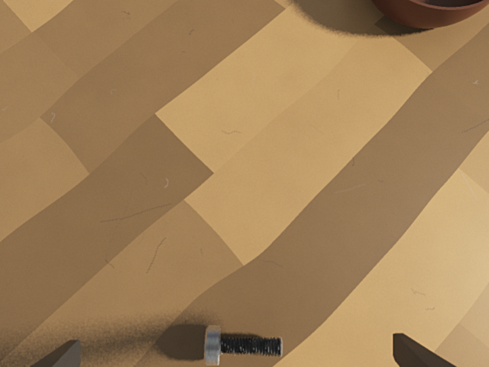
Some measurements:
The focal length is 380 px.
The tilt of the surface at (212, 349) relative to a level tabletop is 3 deg.
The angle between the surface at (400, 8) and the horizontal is 82 deg.
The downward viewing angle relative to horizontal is 76 deg.
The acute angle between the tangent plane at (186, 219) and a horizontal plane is 0 deg.
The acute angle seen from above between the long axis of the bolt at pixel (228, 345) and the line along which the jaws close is 2 deg.
